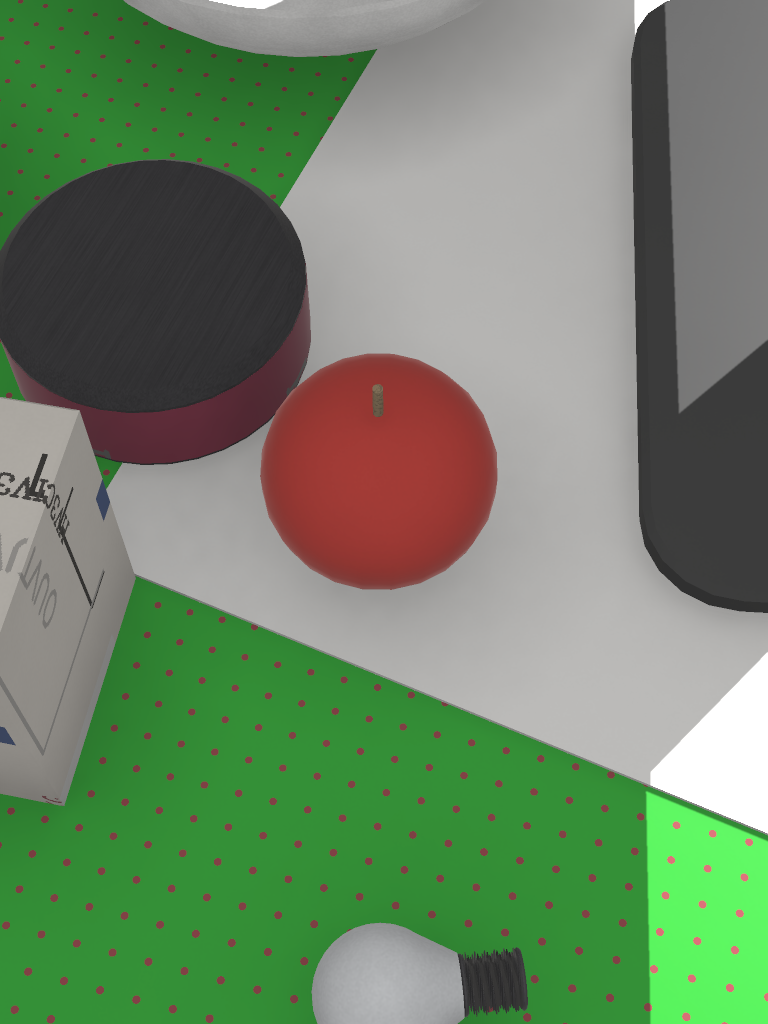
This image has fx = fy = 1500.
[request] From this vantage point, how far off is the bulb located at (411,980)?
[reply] Roughly 32 cm
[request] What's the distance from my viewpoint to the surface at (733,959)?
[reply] Roughly 35 cm
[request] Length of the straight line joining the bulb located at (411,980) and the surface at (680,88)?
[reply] Roughly 29 cm
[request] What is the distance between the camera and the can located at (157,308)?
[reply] Roughly 39 cm
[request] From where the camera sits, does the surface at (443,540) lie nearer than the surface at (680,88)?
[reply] Yes
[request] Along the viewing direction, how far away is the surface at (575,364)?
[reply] Roughly 43 cm
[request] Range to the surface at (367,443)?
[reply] Roughly 35 cm
